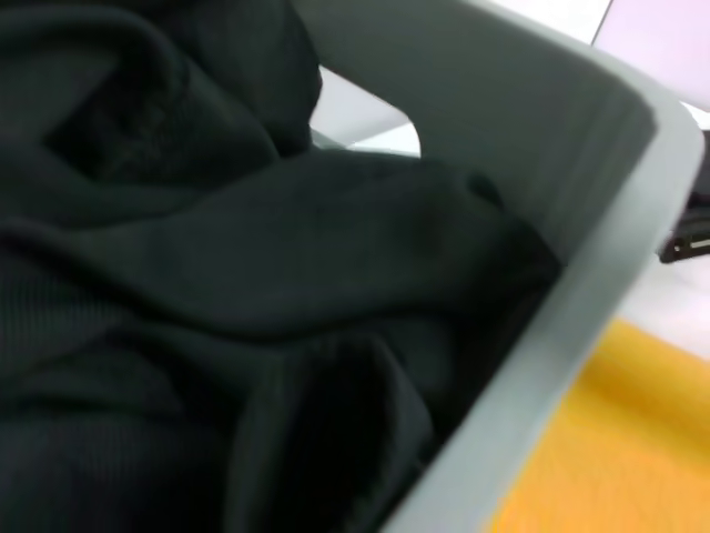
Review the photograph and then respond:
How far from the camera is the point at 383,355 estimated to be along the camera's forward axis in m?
0.096

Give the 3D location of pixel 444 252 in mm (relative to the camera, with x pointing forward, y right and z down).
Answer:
(148, 21, -4)

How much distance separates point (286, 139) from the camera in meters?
0.196

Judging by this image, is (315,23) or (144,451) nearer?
(144,451)

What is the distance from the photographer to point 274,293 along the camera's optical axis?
0.141 m

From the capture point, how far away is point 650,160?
0.124m

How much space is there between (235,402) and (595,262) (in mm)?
69

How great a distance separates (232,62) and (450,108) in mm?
62

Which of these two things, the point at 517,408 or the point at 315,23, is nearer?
the point at 517,408

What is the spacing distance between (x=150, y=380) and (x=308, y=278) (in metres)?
0.038

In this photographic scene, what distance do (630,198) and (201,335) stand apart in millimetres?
83

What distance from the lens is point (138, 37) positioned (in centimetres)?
15.9

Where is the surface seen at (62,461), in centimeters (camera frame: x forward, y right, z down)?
(11.8, -4.9, 3.3)

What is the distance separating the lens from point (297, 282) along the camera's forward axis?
144mm

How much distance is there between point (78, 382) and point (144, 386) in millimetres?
12

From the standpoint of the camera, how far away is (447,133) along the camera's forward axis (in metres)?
0.196

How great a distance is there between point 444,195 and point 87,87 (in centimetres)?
8.6

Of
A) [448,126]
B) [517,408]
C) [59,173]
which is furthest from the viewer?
[448,126]

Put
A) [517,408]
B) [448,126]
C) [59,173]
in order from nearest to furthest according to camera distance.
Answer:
1. [517,408]
2. [59,173]
3. [448,126]

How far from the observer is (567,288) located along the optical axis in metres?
0.110

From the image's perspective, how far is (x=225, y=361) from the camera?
131 millimetres

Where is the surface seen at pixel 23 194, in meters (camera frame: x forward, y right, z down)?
(0.142, -0.067, -0.015)
